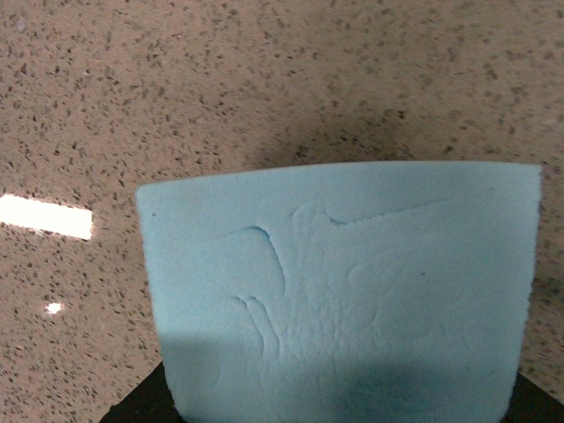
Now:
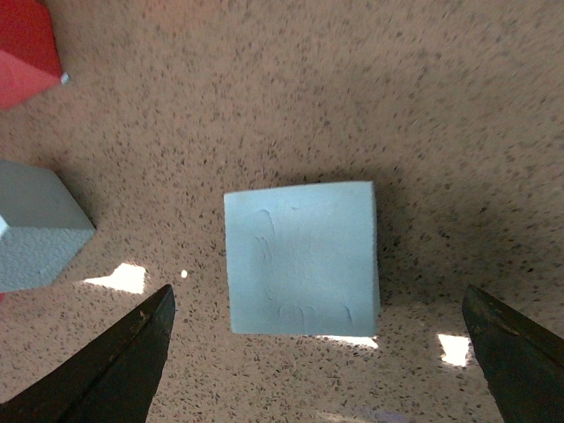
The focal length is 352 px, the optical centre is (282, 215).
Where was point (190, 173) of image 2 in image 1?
[37, 87]
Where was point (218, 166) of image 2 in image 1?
[77, 77]
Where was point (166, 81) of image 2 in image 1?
out of view
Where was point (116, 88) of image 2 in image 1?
out of view
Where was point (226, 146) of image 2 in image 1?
[86, 46]
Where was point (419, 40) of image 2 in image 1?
out of view
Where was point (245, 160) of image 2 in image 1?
[115, 69]
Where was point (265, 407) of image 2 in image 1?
hidden
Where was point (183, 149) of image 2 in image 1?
[23, 49]
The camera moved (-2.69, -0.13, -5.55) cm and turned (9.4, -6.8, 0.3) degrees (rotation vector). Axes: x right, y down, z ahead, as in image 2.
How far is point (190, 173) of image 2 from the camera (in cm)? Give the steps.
In image 1: (37, 87)
Lens distortion: small
Without the rotation = (37, 87) rotated by (-9.4, 6.8, -0.3) degrees = (103, 157)
Parallax in x = 103 - 190 = -87 px
Pixels from centre = 103 - 282 = -179 px
Depth = (focal length × move right - pixels from centre × move ahead) / parallax = (352 × (-2.69) - (-179) × (-5.55)) / (-87) = (-946.88 - 993.45) / (-87) = -1940.33 / (-87) = 22.3 cm
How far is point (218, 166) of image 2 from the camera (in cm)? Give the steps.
In image 1: (77, 77)
Lens distortion: small
Without the rotation = (77, 77) rotated by (-9.4, 6.8, -0.3) degrees = (137, 147)
Parallax in x = 137 - 218 = -81 px
Pixels from centre = 137 - 282 = -145 px
Depth = (focal length × move right - pixels from centre × move ahead) / parallax = (352 × (-2.69) - (-145) × (-5.55)) / (-81) = (-946.88 - 804.75) / (-81) = -1751.63 / (-81) = 21.6 cm
